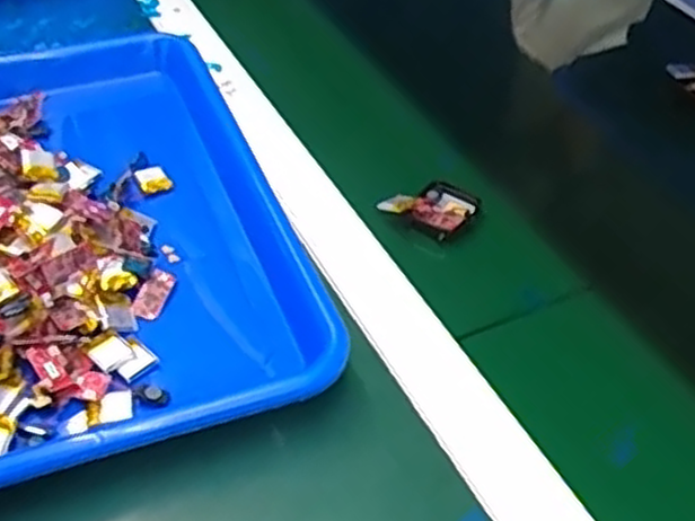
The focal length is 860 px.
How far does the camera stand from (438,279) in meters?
0.504

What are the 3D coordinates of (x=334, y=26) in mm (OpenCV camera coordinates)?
(-21, -377, 1386)

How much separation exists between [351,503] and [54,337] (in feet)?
0.540

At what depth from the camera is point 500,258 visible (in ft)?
1.696

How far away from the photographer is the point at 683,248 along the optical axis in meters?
0.777

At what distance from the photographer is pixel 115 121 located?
58.0 centimetres

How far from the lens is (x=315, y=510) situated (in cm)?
38.6

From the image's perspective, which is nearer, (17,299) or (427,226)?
(17,299)

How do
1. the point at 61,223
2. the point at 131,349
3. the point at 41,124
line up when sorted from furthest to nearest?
the point at 41,124, the point at 61,223, the point at 131,349

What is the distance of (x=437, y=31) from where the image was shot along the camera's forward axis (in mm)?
1449

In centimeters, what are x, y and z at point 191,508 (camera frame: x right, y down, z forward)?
(-6.9, 10.9, 38.1)

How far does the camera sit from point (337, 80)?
1.456 metres

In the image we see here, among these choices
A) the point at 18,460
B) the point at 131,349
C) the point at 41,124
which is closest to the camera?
the point at 18,460

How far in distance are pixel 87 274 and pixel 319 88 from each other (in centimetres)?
105.1

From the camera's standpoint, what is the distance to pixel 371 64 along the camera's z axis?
1.468 metres

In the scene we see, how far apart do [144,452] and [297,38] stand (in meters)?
1.097

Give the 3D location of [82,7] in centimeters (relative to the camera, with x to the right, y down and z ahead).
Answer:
(-21.8, -20.9, 70.7)

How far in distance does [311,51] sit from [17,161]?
97.1cm

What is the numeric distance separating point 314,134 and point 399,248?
979mm

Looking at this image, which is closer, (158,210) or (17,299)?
(17,299)

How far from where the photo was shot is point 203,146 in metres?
0.555

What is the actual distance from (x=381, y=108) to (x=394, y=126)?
0.149 feet

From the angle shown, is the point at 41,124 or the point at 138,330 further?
the point at 41,124
